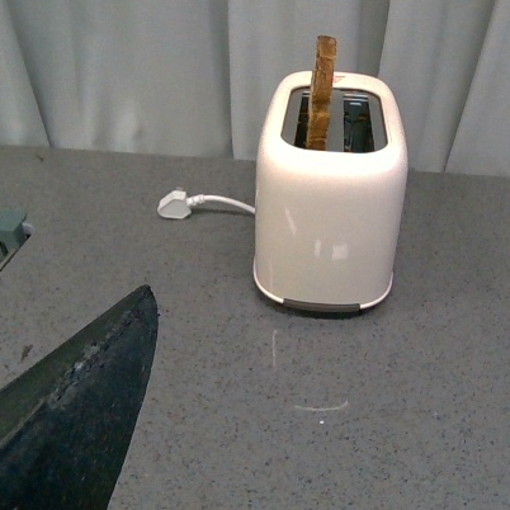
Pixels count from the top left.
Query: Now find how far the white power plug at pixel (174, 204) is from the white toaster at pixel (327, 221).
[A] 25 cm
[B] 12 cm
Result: [A] 25 cm
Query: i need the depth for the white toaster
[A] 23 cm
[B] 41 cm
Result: [B] 41 cm
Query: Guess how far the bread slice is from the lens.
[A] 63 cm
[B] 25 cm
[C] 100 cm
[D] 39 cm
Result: [D] 39 cm
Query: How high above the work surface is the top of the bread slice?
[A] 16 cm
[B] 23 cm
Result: [B] 23 cm
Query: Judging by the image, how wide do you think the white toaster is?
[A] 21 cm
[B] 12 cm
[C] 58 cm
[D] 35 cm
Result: [B] 12 cm
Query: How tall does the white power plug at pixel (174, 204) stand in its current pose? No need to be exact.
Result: 3 cm
